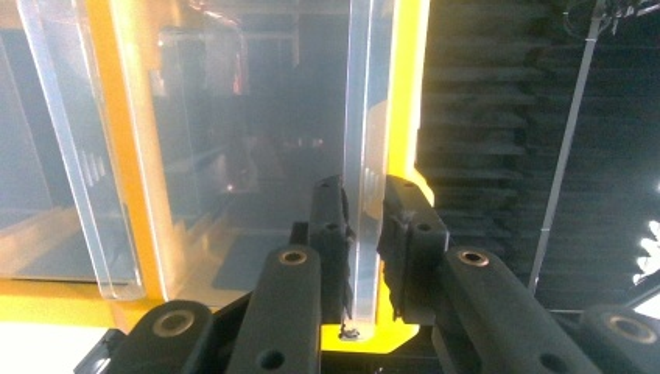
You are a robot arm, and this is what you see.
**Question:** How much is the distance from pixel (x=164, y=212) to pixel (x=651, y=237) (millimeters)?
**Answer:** Close to 2876 millimeters.

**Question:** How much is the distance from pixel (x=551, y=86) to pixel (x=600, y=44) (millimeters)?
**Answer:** Close to 280 millimeters.

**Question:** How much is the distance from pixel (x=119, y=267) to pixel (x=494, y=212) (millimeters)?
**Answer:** Close to 2246 millimeters.

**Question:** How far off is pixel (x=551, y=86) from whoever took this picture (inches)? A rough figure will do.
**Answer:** Maybe 71 inches.

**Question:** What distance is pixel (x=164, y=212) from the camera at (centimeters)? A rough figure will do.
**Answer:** Depth: 13 centimeters.

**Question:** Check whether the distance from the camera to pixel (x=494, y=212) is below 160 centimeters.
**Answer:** no

